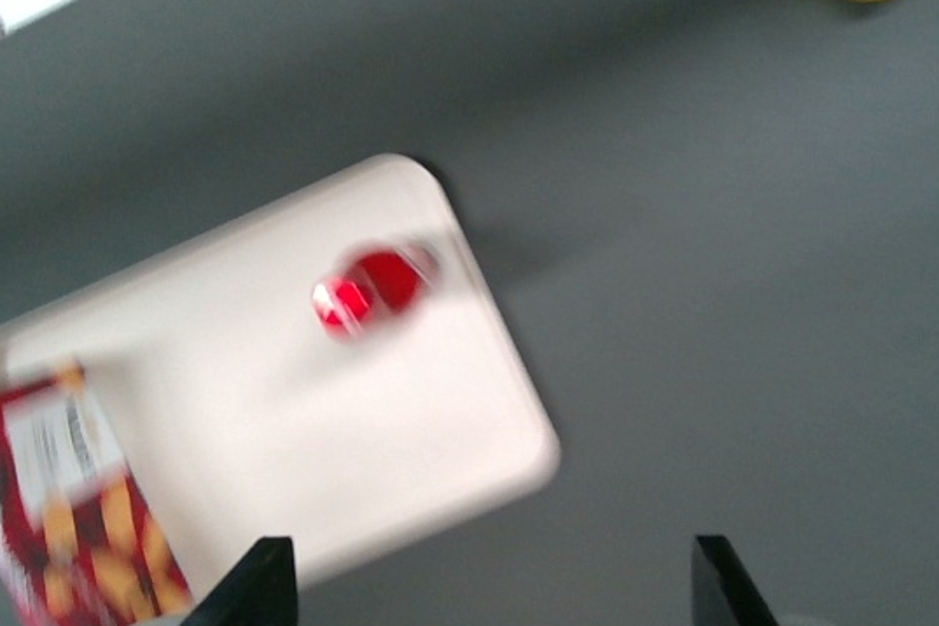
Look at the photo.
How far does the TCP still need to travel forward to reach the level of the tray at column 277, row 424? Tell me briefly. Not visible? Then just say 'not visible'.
Estimated 0.350 m.
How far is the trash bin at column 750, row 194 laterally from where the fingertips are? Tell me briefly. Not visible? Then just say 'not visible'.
not visible
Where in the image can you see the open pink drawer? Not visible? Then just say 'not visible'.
not visible
